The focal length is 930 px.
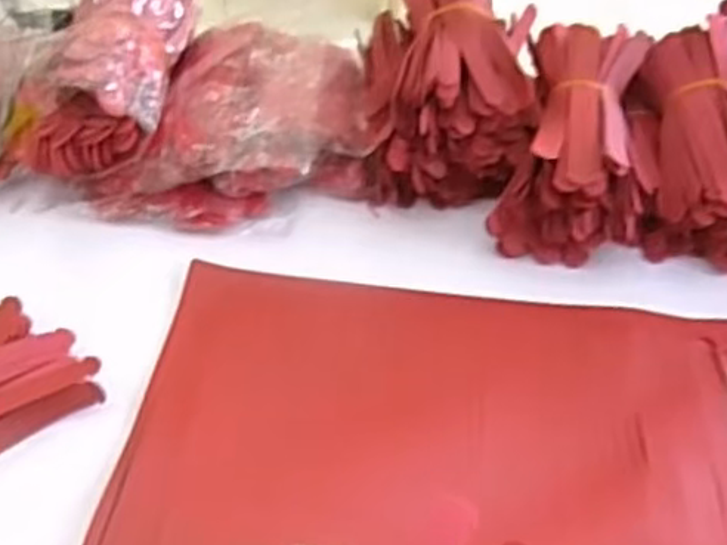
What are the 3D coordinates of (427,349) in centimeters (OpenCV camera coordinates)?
(3.8, 4.6, 55.2)

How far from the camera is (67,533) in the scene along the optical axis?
0.464m

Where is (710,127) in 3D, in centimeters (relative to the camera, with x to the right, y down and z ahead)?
(22.4, -9.4, 59.2)

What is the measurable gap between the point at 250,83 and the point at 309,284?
0.153m

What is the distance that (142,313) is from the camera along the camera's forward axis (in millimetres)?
559

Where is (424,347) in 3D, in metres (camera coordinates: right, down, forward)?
(0.037, 0.045, 0.552)

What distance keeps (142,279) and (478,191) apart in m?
0.238

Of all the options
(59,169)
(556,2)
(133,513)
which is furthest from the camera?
(556,2)

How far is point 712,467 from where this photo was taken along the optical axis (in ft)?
1.674

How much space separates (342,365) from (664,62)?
321 mm

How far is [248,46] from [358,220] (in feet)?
0.476

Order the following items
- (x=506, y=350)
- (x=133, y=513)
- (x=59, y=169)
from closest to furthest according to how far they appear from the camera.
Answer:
(x=133, y=513) → (x=506, y=350) → (x=59, y=169)

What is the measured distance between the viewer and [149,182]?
61.3 cm

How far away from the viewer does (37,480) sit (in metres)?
0.480

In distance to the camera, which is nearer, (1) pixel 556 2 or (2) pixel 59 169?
(2) pixel 59 169

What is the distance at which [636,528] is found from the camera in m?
0.480

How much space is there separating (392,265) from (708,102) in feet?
0.769

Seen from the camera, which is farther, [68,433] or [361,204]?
[361,204]

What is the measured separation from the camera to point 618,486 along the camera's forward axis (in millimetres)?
497

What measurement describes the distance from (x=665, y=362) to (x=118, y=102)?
1.214ft

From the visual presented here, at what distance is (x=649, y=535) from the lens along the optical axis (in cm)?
47.7

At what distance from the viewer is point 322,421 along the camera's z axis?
1.689 ft

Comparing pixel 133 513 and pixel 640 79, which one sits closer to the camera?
pixel 133 513
